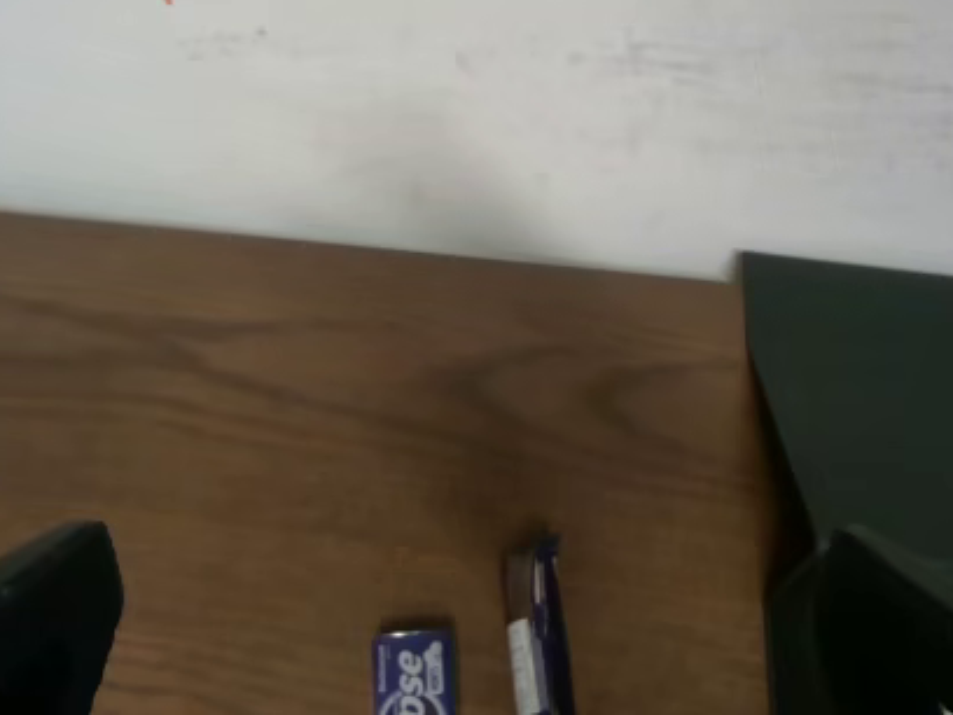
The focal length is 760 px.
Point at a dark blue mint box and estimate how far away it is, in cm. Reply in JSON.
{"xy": [412, 653], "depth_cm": 36.3}
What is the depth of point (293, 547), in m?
0.418
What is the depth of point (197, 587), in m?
0.406
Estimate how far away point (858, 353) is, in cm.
47.8
